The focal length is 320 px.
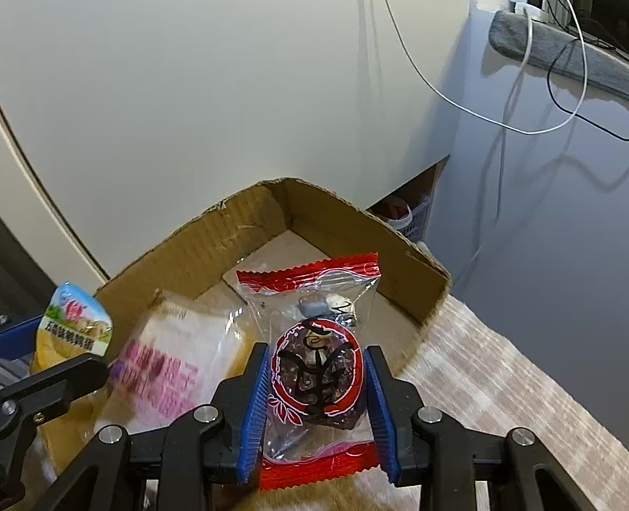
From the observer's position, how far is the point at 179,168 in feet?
0.853

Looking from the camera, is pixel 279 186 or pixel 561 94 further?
pixel 561 94

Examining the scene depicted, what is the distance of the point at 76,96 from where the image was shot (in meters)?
0.161

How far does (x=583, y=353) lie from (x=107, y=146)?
88.9 centimetres

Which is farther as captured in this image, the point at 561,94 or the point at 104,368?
the point at 561,94

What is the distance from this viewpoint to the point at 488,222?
0.619 meters

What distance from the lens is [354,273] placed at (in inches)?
4.80

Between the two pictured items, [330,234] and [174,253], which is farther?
[330,234]

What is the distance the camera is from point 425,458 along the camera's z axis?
0.062 m

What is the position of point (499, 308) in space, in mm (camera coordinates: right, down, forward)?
(464, 127, 702)

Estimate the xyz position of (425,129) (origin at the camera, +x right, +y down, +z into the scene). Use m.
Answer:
(0.187, -0.216, 0.492)

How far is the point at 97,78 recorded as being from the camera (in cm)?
16.5

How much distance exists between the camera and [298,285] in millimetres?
123

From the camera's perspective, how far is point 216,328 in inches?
5.96

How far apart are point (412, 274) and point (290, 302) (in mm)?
109

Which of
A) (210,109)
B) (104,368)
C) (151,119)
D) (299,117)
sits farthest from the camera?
(299,117)

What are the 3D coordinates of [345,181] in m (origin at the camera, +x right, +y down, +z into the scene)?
(0.043, -0.103, 0.433)

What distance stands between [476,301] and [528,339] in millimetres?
177

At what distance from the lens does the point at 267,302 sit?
0.125 meters

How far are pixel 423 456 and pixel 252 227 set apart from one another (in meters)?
0.231

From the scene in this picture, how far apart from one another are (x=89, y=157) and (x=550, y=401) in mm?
393

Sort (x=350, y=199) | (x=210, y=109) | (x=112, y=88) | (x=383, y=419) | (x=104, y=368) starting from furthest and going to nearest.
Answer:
(x=350, y=199) > (x=210, y=109) > (x=112, y=88) > (x=104, y=368) > (x=383, y=419)

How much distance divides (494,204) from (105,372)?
679 mm
